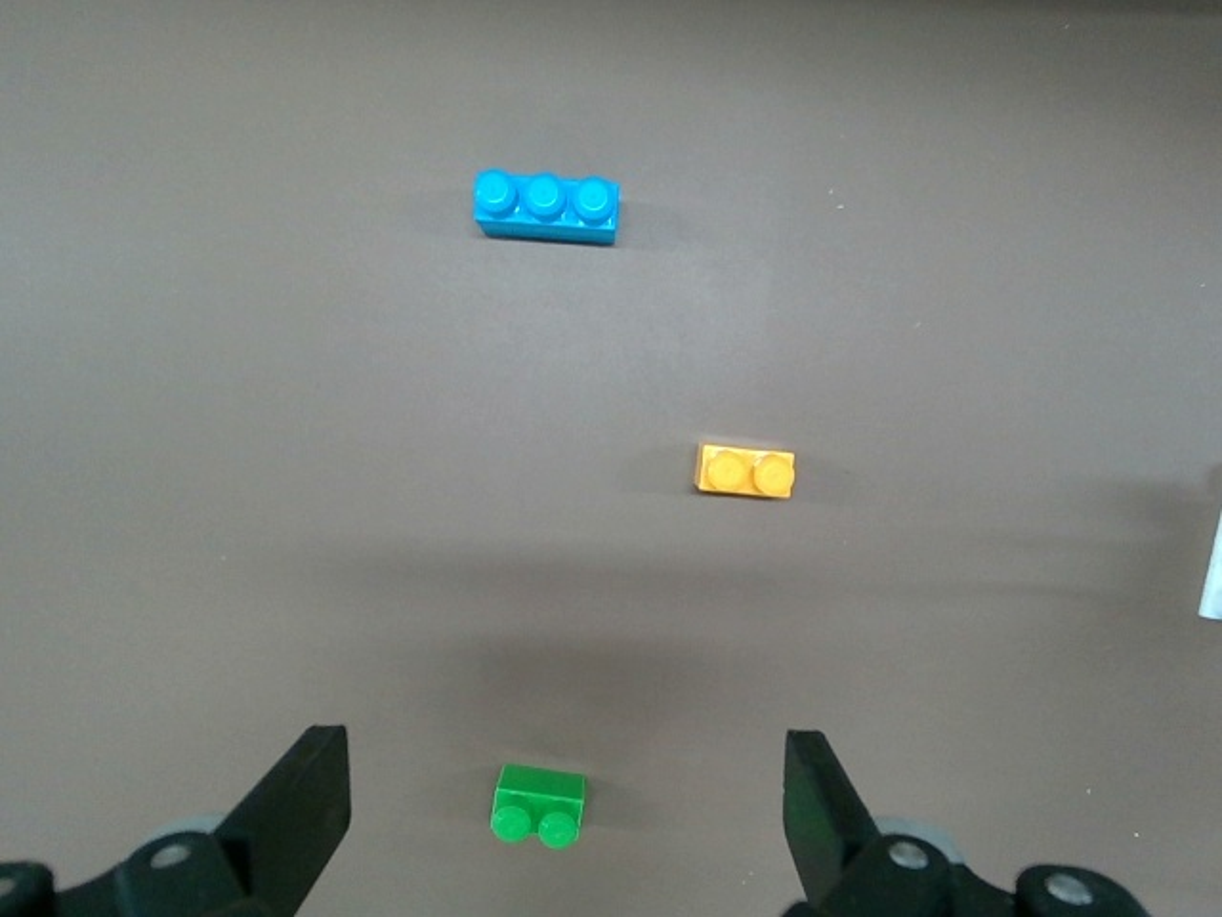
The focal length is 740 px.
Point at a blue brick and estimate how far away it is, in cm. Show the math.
Position in the image: (548, 209)
Edge pixels: (475, 203), (618, 211)
Size in pixels = √((618 - 475)² + (211 - 203)²) = 143 px
True size ≈ 9.3 cm
Distance = focal length · true size / size in pixels = 740 · 9.3 / 143 = 48.1 cm
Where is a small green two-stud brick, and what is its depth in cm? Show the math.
Position in the image: (537, 801)
Edge pixels: (493, 800), (580, 812)
Size in pixels = √((580 - 493)² + (812 - 800)²) = 88 px
True size ≈ 6.1 cm
Distance = focal length · true size / size in pixels = 740 · 6.1 / 88 = 51.3 cm
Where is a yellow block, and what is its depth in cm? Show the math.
Position in the image: (728, 469)
Edge pixels: (698, 466), (793, 476)
Size in pixels = √((793 - 698)² + (476 - 466)²) = 96 px
True size ≈ 6.3 cm
Distance = focal length · true size / size in pixels = 740 · 6.3 / 96 = 48.6 cm
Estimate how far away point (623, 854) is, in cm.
56.2
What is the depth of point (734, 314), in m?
0.531
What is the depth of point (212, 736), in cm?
54.7
